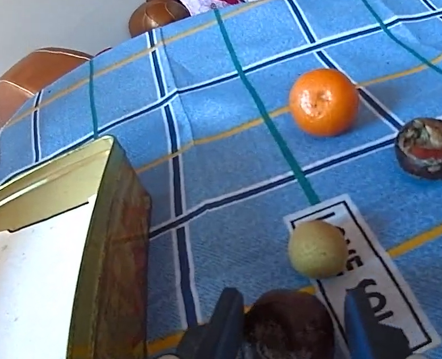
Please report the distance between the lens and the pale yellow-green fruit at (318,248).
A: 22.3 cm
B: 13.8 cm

B

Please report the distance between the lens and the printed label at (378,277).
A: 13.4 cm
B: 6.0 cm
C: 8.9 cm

A

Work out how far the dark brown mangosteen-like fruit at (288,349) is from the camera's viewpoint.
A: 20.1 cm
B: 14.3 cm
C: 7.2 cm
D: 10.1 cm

D

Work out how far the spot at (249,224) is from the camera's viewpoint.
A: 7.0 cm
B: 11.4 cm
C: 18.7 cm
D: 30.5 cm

C

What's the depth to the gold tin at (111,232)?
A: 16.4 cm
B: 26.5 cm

A

